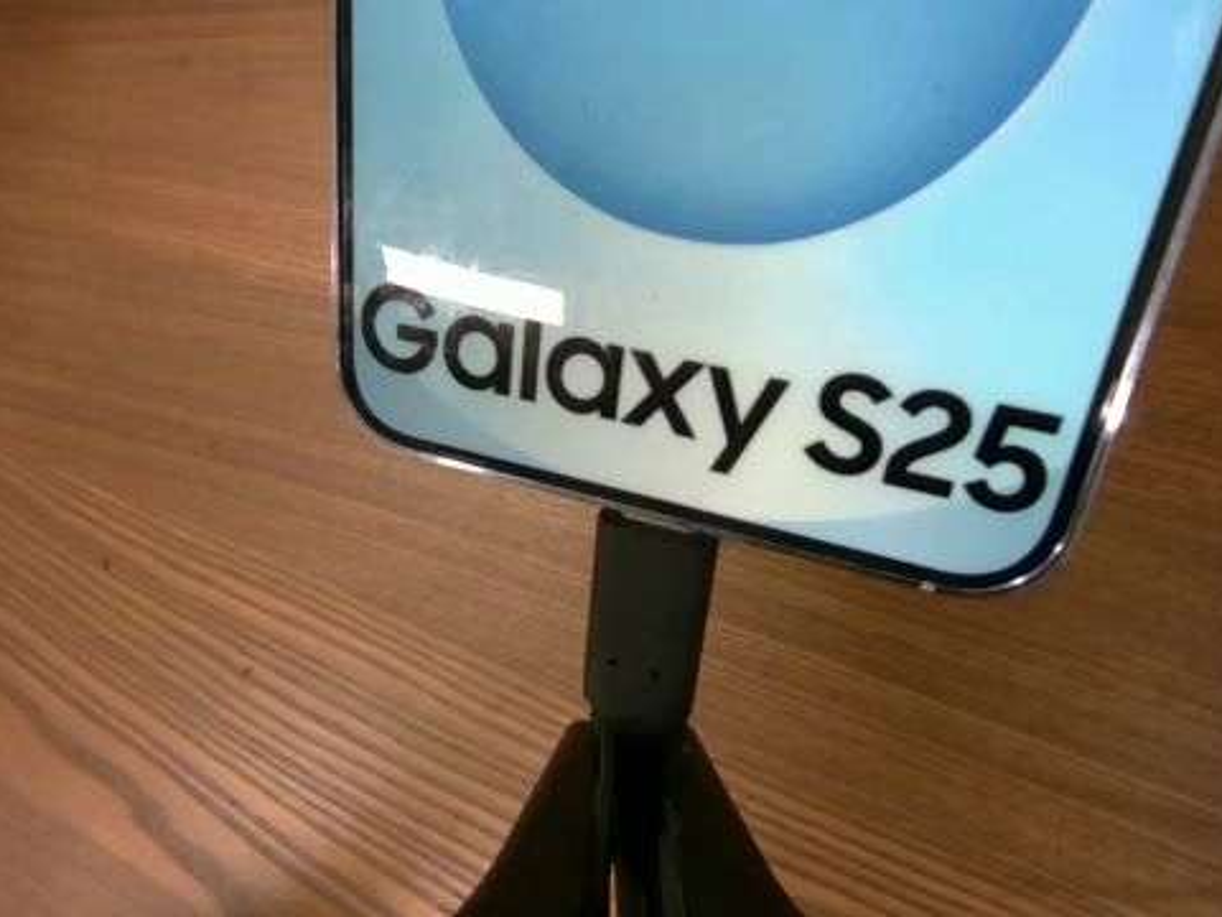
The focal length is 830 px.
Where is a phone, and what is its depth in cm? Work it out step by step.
Pixel: (757, 238)
Opposite edges: (339, 296), (1159, 296)
Size in the image = 1159 - 339 = 820 px
Actual size: about 6.6 cm
Distance = focal length * actual size / size in the image = 830 * 6.6 / 820 = 6.7 cm
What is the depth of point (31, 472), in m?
0.422
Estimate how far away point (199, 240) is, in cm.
40.6
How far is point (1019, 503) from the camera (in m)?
0.063
